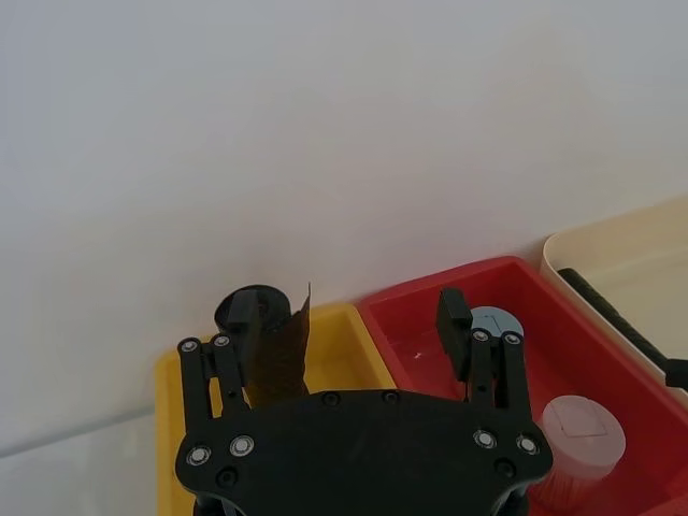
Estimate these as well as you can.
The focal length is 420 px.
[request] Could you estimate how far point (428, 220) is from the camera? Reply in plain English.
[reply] The distance between the camera and point (428, 220) comes out to 15.4 inches.
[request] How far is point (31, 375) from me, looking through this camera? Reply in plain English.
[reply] Point (31, 375) sits 13.5 inches from the camera.
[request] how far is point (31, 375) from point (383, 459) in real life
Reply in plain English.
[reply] The actual distance between point (383, 459) and point (31, 375) is close to 14.3 inches.
